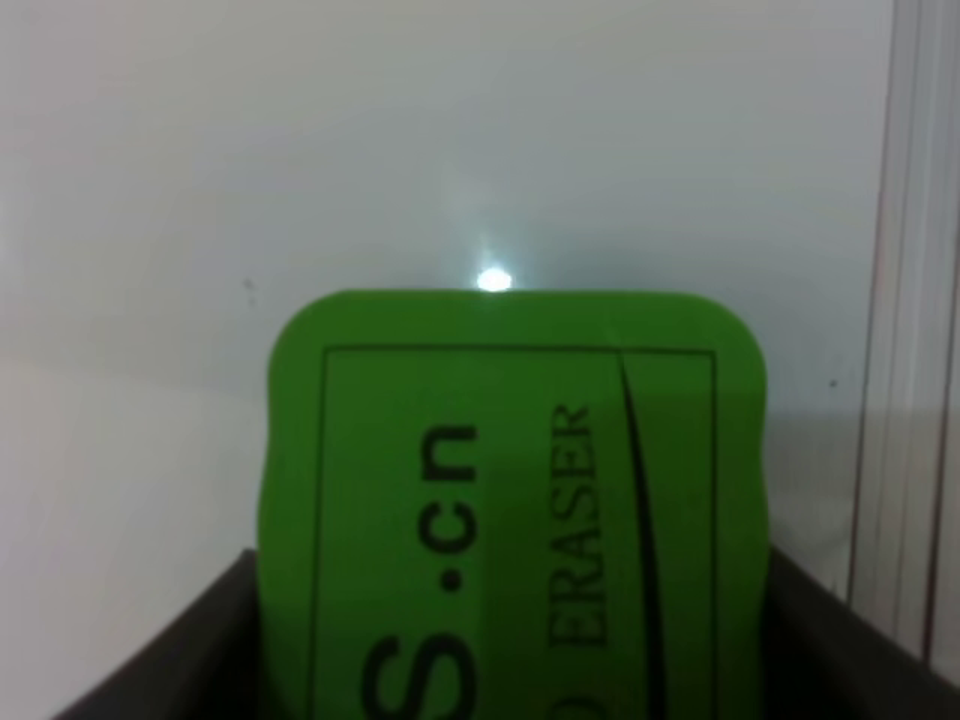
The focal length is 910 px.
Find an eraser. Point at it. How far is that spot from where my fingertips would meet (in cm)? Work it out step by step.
Where the fingertips would meet: pixel (502, 588), depth ≈ 12.0 cm
Eraser: pixel (515, 504), depth ≈ 9.6 cm
Forward = object depth − fingertip depth = 9.6 − 12.0 = -2.4 cm
Right of the fingertips ≈ 0.1 cm
Down from the fingertips ≈ -1.5 cm
Total distance = √(forward² + right² + down²) = √((-2.4)² + 0.1² + (-1.5)²) = 2.8 cm
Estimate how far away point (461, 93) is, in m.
0.152
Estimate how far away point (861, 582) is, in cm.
15.1
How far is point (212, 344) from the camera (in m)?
0.155
